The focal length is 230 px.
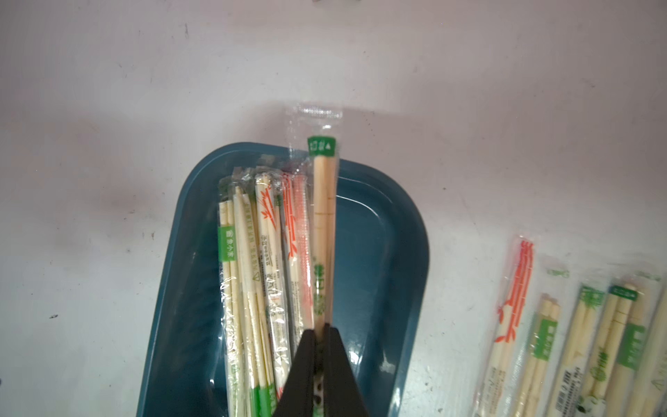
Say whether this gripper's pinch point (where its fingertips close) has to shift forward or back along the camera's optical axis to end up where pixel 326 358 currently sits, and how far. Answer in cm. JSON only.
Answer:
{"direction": "back", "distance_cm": 2.0}

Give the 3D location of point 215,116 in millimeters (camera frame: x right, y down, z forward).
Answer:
(-103, -82, 223)

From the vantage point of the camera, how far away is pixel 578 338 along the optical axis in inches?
6.53

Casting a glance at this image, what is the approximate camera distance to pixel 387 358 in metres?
0.15

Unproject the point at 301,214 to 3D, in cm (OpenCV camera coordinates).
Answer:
(-1.8, 0.5, 18.8)

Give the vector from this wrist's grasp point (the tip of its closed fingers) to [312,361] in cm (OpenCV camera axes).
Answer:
(-0.4, -0.7, -2.3)

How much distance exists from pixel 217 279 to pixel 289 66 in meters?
0.19

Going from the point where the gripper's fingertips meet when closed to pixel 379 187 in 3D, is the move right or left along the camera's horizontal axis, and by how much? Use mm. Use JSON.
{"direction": "right", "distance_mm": 34}

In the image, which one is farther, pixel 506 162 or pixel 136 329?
pixel 136 329

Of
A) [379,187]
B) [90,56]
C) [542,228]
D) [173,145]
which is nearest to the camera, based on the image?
[379,187]

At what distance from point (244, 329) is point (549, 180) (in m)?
0.26

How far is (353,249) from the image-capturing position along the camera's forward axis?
0.645ft

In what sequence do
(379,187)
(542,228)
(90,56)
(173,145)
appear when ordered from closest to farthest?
(379,187) → (542,228) → (173,145) → (90,56)

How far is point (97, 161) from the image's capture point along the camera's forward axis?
249mm

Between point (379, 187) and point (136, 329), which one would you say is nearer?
point (379, 187)

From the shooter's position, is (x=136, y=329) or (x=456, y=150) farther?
(x=136, y=329)

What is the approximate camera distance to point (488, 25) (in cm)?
18.2

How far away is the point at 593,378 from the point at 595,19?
0.782 ft

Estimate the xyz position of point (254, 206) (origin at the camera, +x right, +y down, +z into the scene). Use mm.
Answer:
(-56, -1, 189)

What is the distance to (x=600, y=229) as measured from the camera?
166mm

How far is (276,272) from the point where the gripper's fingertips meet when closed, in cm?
10.2

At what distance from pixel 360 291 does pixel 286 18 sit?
0.770ft

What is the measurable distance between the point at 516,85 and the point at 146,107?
0.33 metres

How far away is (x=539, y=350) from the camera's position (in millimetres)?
170

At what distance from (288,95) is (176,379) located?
0.778ft

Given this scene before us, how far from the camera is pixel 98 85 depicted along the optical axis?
0.823 ft

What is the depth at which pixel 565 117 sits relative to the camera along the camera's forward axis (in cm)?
17.1
